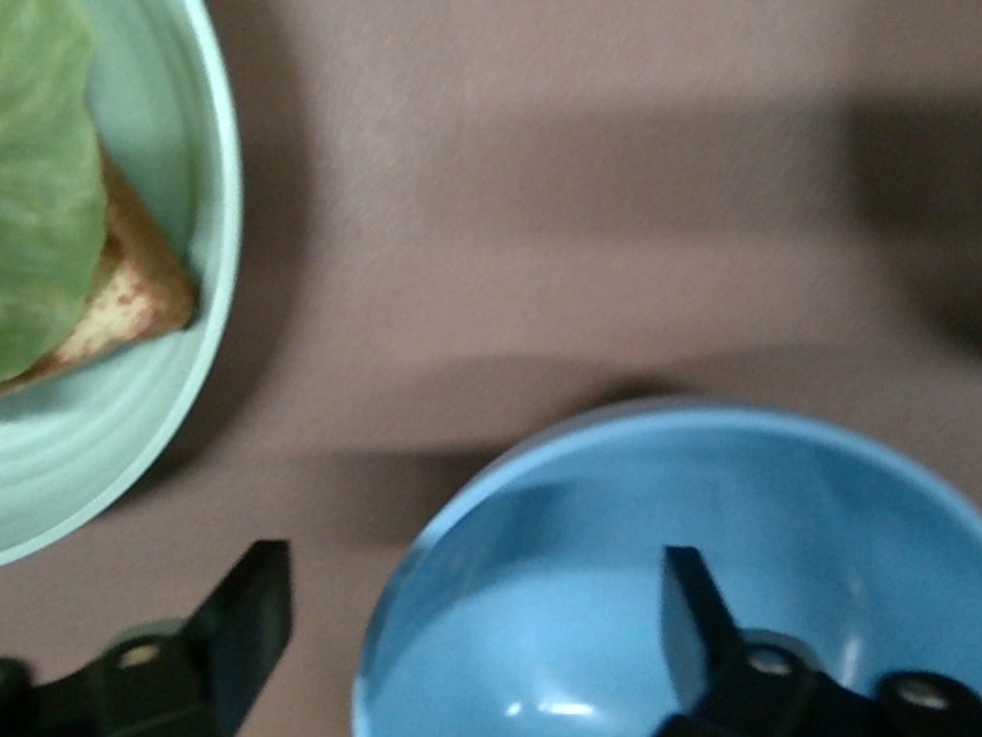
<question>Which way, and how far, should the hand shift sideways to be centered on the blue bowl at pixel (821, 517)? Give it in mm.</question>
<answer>83mm right</answer>
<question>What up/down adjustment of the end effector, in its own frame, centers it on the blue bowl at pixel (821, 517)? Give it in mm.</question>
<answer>12mm up</answer>
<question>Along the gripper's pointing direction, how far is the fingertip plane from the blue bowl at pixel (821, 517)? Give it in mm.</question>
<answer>15mm</answer>
